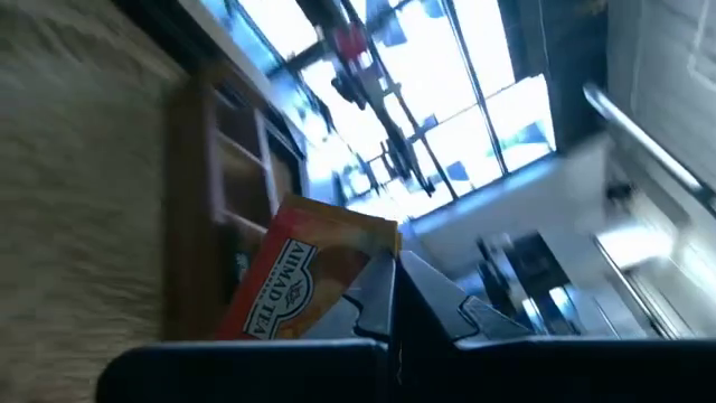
deeper object, pixel column 75, row 224 vs pixel column 338, row 65 = pixel column 338, row 65
deeper object, pixel column 608, row 207 vs pixel column 398, row 102 = pixel column 608, row 207
deeper object, pixel column 680, row 297 vs pixel column 69, row 363 = pixel column 680, row 297
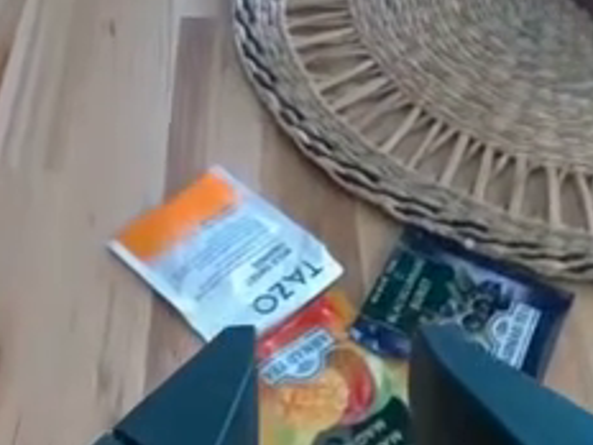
deeper object, pixel column 39, row 366 vs pixel column 259, row 31 = pixel column 259, row 31
deeper object, pixel column 566, row 98 vs pixel column 402, row 323 = pixel column 566, row 98
deeper object, pixel column 213, row 320 vs pixel column 149, row 113 = pixel column 149, row 113
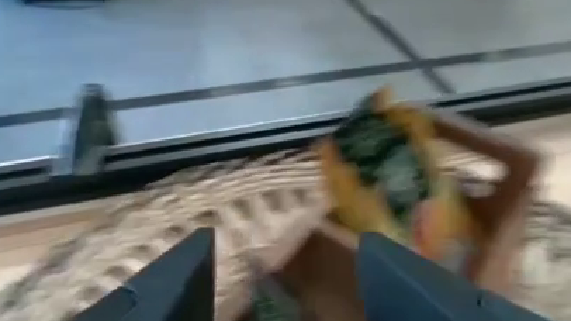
deeper object, the wooden box at pixel column 515, row 187 vs pixel column 499, row 283 = wooden box at pixel column 515, row 187
deeper object, the green-printed sachet at pixel column 381, row 171 vs pixel column 189, row 159 = pixel column 189, row 159
deeper object, pixel column 457, row 290 vs pixel column 149, row 27 = pixel column 149, row 27
